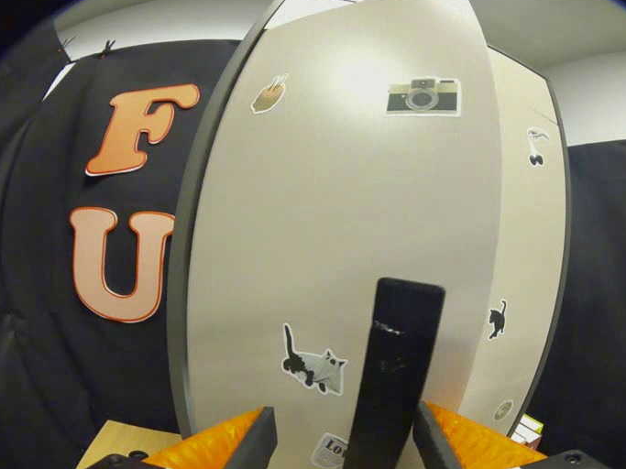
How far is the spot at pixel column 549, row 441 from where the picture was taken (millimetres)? Somewhere near 606mm.
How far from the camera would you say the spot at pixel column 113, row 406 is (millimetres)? Around 579mm.
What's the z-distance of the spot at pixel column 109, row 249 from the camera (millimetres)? That's 597mm.
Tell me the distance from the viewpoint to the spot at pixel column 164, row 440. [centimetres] 55.3cm or so.
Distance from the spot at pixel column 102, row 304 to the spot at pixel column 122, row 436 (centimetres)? Roughly 44.3cm in a straight line.
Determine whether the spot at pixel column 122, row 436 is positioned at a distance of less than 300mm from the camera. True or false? false
